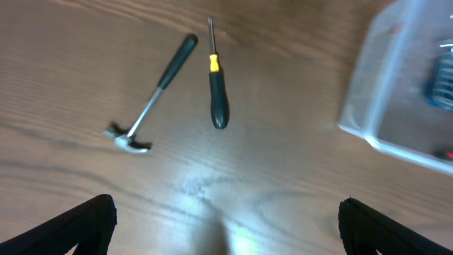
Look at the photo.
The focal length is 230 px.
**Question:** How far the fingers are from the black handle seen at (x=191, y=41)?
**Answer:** ~265 millimeters

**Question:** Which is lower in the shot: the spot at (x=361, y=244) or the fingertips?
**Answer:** The spot at (x=361, y=244)

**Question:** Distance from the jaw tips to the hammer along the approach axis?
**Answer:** ~211 millimeters

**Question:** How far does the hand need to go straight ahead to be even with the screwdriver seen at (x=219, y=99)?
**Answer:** ~225 millimeters

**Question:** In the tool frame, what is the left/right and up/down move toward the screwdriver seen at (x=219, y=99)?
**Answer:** Left: 11 millimeters, down: 30 millimeters

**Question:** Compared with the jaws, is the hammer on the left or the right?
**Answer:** Left

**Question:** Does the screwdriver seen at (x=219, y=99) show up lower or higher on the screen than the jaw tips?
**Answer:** Higher

